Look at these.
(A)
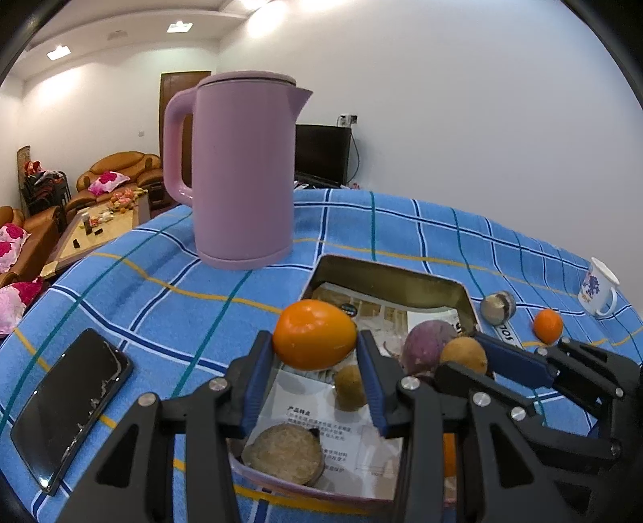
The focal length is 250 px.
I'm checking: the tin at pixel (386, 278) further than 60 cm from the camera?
nope
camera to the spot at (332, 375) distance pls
17.4 cm
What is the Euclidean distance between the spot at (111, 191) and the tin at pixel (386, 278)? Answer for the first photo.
328.8 cm
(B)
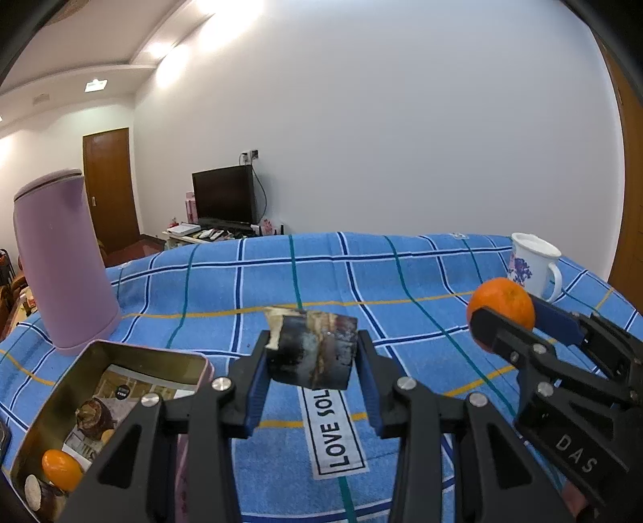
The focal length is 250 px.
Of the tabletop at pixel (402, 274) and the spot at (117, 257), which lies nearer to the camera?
the tabletop at pixel (402, 274)
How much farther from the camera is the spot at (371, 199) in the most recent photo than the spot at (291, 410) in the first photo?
119.5 cm
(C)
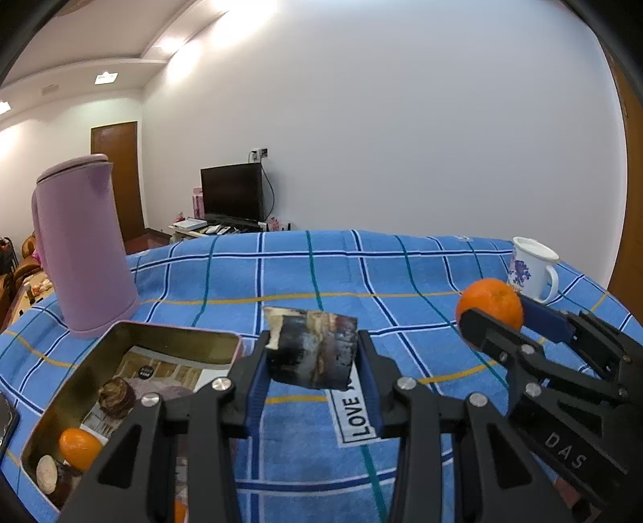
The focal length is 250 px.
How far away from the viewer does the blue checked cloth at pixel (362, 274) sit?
36.7 cm
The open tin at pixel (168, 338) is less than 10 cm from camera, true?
nope
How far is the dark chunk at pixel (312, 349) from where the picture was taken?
9.8 cm
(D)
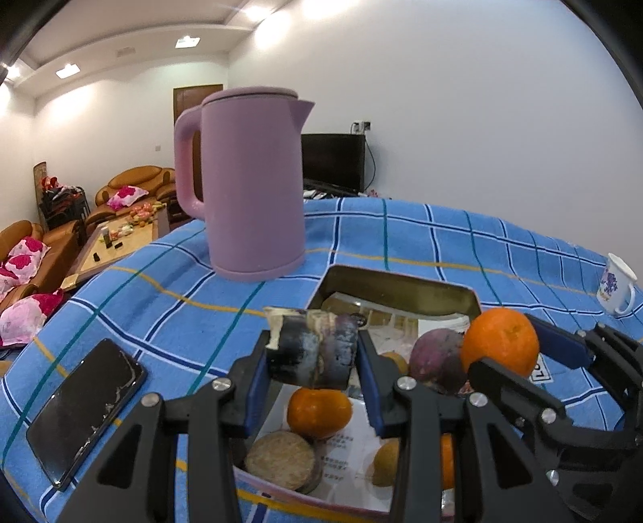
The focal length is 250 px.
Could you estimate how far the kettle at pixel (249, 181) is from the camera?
24.4 cm
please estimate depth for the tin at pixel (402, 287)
23.3 cm
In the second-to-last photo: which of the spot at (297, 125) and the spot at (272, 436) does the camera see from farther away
the spot at (297, 125)
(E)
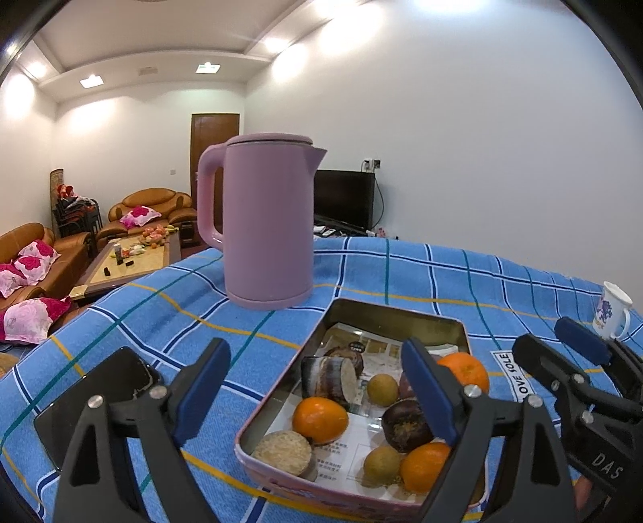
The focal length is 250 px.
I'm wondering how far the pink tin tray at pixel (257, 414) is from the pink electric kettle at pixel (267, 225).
22.0 cm
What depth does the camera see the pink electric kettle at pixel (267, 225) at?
29.4 cm
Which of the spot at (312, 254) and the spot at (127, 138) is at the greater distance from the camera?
the spot at (127, 138)
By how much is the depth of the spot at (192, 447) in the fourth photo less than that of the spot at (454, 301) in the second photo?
26.4 cm
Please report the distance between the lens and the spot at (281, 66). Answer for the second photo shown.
125.6 cm
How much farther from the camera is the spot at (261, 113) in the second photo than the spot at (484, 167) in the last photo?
39.6 cm
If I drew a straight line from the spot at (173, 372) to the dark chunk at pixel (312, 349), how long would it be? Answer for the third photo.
18.1 cm
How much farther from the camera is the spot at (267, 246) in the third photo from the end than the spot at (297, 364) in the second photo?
28.1 cm
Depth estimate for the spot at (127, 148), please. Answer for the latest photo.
268.3 cm
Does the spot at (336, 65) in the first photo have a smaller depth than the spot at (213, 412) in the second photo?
nope
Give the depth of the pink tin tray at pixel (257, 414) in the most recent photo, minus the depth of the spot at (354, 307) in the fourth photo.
-11.4 cm
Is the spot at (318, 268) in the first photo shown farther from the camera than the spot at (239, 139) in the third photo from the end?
nope
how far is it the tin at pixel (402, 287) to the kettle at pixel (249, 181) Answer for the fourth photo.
19.4 cm
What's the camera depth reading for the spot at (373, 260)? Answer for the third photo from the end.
38.0 cm
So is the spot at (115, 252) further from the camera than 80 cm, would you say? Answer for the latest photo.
yep
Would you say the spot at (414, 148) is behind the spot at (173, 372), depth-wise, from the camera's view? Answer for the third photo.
yep
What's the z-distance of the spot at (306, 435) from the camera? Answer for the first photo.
10.2 cm
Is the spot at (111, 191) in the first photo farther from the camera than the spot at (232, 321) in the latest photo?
yep
